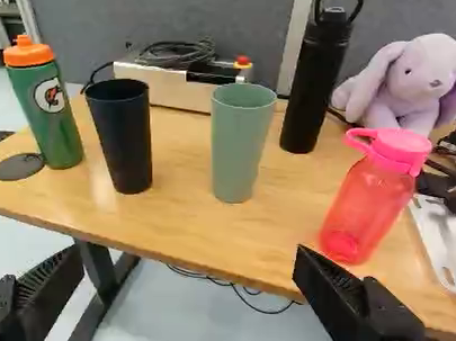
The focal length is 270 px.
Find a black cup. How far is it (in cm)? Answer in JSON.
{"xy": [119, 136], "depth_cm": 36.6}
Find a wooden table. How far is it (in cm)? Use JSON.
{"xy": [190, 218], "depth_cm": 39.9}
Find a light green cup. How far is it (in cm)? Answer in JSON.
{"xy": [242, 138], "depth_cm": 34.8}
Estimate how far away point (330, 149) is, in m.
0.549
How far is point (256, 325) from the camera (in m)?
0.861
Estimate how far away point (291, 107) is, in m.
0.496
